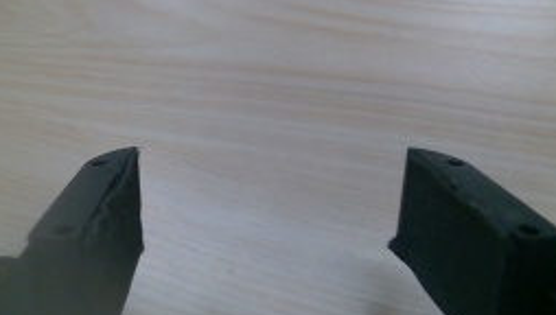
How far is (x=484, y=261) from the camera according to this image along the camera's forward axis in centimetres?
7.6

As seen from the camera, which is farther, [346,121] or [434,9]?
[434,9]

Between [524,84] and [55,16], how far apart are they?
184 mm

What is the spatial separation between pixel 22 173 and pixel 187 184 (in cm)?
5.9

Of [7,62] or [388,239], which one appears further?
[7,62]

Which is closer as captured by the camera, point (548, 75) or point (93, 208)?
point (93, 208)

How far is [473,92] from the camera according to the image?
0.535 ft

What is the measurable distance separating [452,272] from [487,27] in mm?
122

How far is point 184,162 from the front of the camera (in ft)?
0.510

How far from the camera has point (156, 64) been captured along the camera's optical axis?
0.178 m

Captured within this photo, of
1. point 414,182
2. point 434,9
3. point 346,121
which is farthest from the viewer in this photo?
point 434,9

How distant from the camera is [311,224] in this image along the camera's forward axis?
14.3 cm

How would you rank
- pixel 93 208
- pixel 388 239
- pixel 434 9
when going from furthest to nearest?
1. pixel 434 9
2. pixel 388 239
3. pixel 93 208

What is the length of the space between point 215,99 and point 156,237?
0.175 feet

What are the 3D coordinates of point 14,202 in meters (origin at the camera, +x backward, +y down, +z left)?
(-0.150, 0.015, 0.088)

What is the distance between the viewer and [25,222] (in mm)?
146

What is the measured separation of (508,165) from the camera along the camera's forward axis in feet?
0.490

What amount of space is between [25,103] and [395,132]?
13.5cm

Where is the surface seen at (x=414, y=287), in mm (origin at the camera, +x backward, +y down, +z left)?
(-132, 35, -36)

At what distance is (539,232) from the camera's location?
0.236 ft

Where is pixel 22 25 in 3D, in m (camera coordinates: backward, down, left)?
(-0.195, -0.058, 0.111)

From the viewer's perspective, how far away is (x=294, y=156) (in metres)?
0.154
